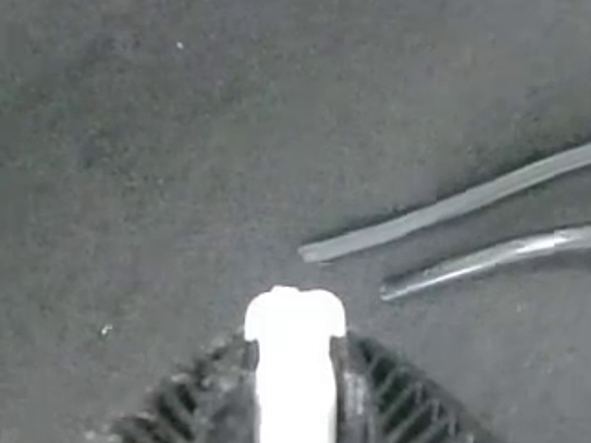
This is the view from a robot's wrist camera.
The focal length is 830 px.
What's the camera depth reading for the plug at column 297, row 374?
Approximately 12.1 centimetres
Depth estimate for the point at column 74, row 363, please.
Approximately 18.7 centimetres
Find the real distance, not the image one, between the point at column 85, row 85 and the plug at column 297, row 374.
Approximately 8.2 centimetres
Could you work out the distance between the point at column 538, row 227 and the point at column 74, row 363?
Approximately 10.6 centimetres
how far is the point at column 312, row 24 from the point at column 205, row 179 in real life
Approximately 3.8 centimetres
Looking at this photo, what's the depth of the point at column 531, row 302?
Approximately 18.1 centimetres
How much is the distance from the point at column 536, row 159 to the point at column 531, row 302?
Approximately 3.2 centimetres
